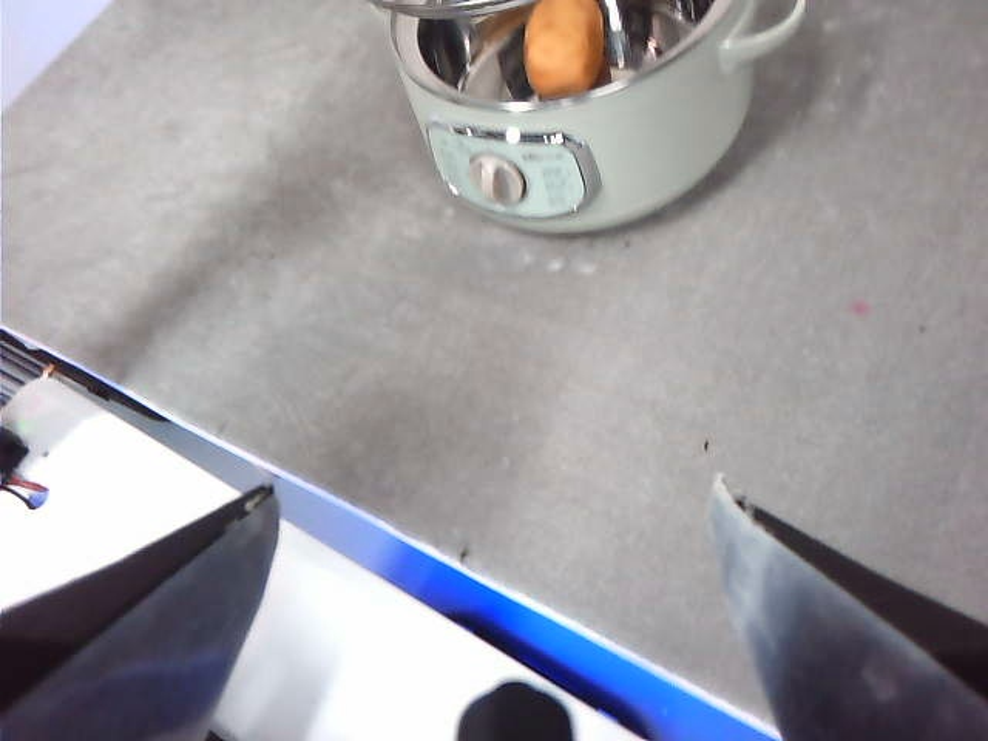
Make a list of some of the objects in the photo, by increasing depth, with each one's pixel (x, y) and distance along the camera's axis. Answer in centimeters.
1. light green electric pot: [676, 96]; 41.2 cm
2. orange bread roll: [564, 39]; 48.2 cm

